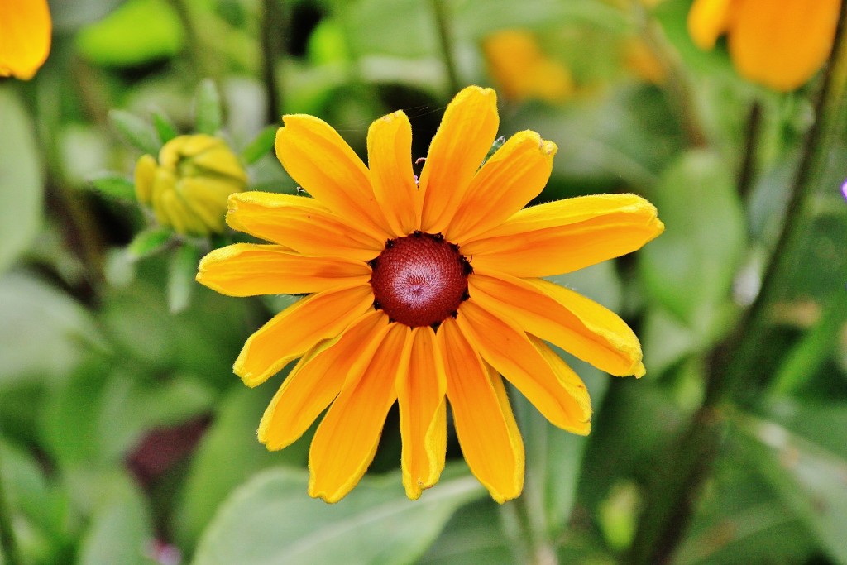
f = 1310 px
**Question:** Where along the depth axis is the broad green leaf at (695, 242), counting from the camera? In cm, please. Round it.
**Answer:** Looks like 31 cm.

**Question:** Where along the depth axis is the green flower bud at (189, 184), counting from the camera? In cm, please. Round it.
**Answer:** Looks like 24 cm.

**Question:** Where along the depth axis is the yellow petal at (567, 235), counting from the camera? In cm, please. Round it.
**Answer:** Looks like 21 cm.

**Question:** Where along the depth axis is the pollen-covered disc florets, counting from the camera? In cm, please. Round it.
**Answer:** Looks like 23 cm.

